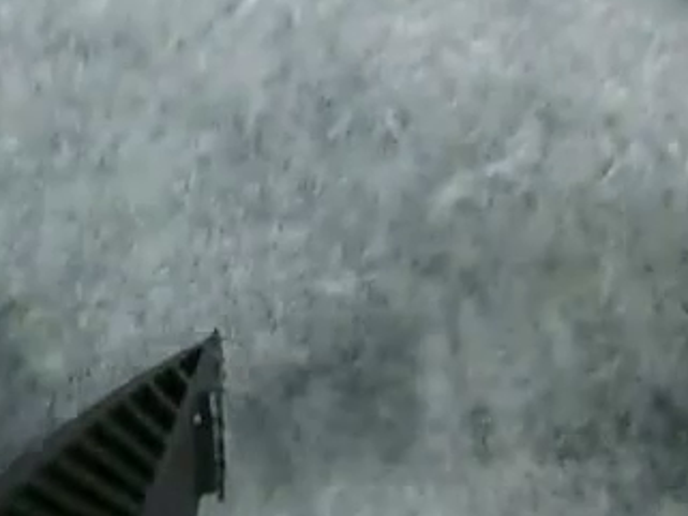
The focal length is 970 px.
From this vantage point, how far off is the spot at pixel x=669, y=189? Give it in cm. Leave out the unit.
21.0
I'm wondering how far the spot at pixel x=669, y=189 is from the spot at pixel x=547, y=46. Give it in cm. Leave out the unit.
4.2
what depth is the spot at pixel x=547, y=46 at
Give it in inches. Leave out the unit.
8.6
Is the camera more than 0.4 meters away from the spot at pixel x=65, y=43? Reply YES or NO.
NO
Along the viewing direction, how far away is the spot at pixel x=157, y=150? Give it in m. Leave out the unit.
0.185
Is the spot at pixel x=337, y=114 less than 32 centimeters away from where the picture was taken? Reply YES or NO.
YES
